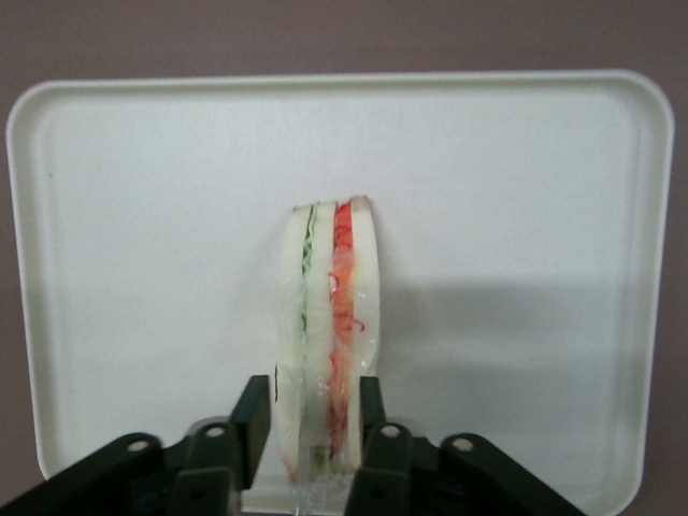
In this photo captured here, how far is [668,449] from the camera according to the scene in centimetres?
25.6

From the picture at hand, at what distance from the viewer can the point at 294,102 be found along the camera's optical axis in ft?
0.799

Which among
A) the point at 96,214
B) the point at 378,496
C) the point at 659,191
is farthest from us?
the point at 96,214

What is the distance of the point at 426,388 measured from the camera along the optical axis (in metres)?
0.259

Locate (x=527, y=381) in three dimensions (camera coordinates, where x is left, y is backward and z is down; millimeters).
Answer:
(-111, -255, 72)

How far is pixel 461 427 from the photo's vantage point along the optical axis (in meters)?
0.261

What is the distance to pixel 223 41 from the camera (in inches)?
9.54

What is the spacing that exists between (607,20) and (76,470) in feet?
1.005

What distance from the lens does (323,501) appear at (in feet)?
0.596

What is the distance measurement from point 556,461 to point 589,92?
0.731 ft

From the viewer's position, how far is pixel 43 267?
264 mm

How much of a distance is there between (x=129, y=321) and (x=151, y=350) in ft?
0.075

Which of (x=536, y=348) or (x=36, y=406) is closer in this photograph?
(x=536, y=348)

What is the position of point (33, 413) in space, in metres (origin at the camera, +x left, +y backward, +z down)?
(0.211, -0.279, 0.101)

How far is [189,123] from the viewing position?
9.77 inches

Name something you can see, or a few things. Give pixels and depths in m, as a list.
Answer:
- cream tray (517, 192): 0.243 m

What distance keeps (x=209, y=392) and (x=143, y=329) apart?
2.29 inches

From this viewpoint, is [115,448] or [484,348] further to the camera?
[484,348]
